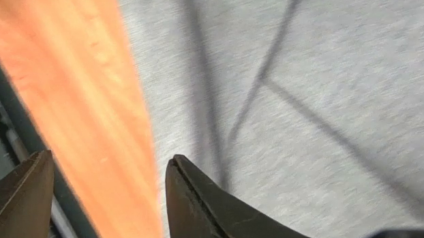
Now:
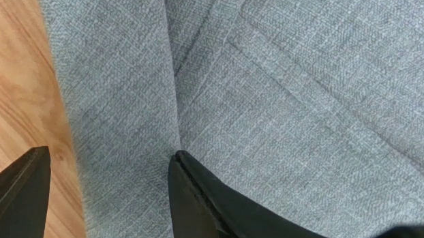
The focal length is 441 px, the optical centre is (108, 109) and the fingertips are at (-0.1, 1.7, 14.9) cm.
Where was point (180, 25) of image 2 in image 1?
[219, 88]
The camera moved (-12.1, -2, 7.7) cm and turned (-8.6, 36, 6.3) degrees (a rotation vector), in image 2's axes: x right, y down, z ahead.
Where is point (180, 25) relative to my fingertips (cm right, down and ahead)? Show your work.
In image 1: (219, 88)
Lens distortion: small
Corrected for the turn = (219, 88) rotated by (8.6, -36, -6.3) degrees = (-77, 19)
Shift in x = -77 − 180 = -257 px
Pixels from centre = -77 − 108 = -185 px
Depth = (focal length × move right − pixels from centre × move ahead) / shift = (441 × (-12.1) − (-185) × 7.7) / (-257) = (-5336.1 − (-1424.5)) / (-257) = -3911.6 / (-257) = 15.2 cm
Right of the camera = (x − centre x) × depth / focal length = (180 − 108) × 15.2 / 441 = 2.5 cm
Down from the camera = (y − centre y) × depth / focal length = (25 − 109) × 15.2 / 441 = -2.9 cm
From the fingertips = (right, down, depth) − fingertips = (2.5, -2.9, 15.2) − (-0.1, 1.7, 14.9) = (2.6, -4.6, 0.3) cm
Between the fingers? no
